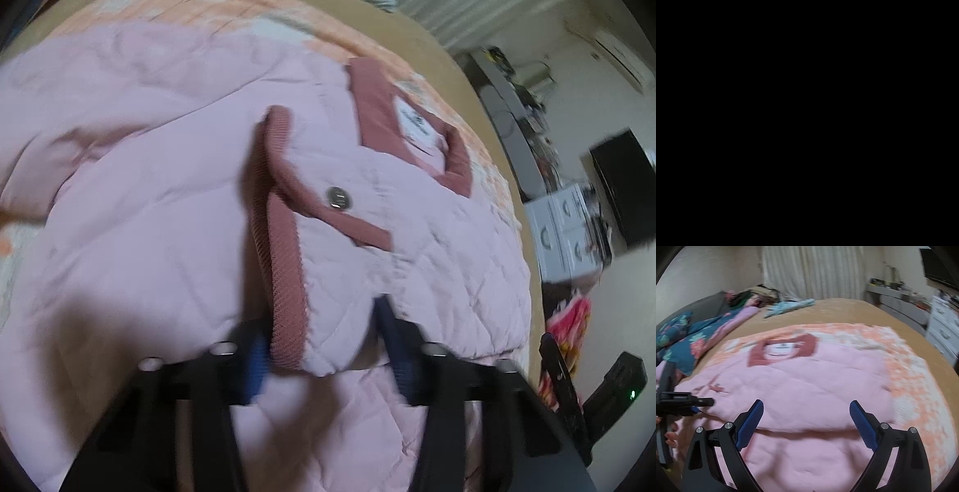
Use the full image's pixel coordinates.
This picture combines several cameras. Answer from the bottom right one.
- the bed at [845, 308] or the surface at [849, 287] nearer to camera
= bed at [845, 308]
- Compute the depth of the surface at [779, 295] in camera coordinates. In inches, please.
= 84.0
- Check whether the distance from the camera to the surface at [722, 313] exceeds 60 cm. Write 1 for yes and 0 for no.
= 1
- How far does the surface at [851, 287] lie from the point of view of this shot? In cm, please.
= 192.3
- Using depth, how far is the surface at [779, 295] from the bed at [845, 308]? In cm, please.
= 198.9
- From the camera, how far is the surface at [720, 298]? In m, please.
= 1.291
